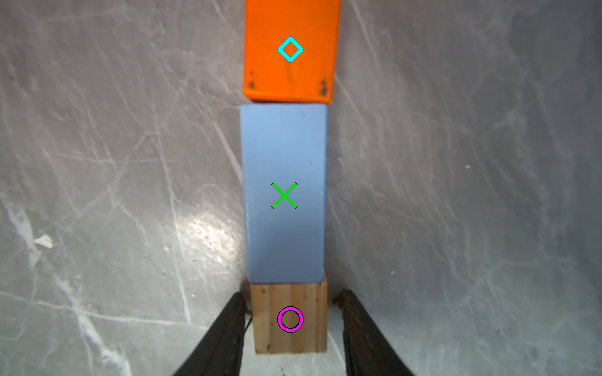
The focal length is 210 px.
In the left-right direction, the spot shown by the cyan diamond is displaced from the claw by 2 mm to the left.
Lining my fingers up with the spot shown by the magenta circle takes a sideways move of 2 mm to the left.
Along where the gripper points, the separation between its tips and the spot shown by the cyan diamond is 14 mm.
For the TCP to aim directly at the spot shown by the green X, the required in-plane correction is 4 mm to the left and 52 mm up.
